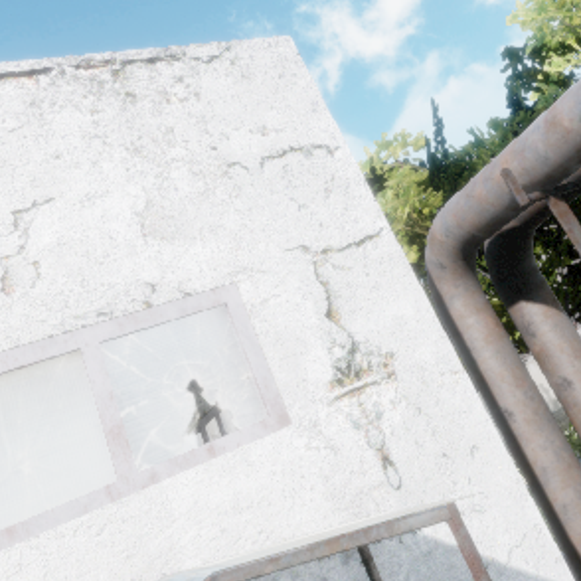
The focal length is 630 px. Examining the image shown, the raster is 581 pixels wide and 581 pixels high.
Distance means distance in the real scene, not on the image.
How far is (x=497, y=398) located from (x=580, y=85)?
347 cm

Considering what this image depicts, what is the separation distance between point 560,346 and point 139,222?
16.2 ft

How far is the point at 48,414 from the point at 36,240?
1196 centimetres

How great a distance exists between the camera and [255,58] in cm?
696

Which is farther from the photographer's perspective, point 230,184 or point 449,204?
point 449,204

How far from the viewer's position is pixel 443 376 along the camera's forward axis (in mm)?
6219

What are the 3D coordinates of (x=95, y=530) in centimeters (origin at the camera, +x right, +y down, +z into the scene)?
(-137, 163, 482)

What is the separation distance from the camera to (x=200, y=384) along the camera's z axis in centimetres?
1364

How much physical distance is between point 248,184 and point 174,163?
2.48 ft

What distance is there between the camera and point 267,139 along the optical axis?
6584 millimetres

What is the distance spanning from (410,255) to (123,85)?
616cm

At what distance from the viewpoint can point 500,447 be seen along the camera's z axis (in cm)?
614

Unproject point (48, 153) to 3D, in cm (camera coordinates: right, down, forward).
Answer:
(-223, -129, 571)

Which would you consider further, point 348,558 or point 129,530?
point 348,558

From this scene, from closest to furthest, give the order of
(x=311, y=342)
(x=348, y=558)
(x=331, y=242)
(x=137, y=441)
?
(x=348, y=558)
(x=311, y=342)
(x=331, y=242)
(x=137, y=441)

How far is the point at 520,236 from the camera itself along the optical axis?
747 cm

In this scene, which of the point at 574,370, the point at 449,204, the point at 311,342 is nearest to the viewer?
the point at 311,342

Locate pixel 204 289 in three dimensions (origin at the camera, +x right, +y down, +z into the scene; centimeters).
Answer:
(-77, -5, 573)

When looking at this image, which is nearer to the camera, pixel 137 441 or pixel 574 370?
pixel 574 370

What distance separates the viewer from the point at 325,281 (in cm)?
617

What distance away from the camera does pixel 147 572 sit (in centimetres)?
484

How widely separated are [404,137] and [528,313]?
6.61m

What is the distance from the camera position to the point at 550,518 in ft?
22.6
